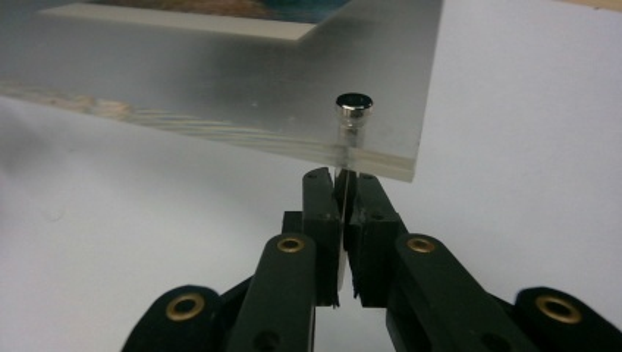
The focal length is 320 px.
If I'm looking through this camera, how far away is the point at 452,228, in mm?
155 millimetres.
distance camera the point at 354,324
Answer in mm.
132 millimetres.
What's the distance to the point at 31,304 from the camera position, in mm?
147 millimetres.
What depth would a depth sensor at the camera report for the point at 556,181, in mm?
166 millimetres.
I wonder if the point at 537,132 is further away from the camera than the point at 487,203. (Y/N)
Y.
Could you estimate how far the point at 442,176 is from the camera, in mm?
173 millimetres.
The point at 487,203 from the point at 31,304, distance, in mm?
226 millimetres.
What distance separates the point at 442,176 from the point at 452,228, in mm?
31 millimetres.
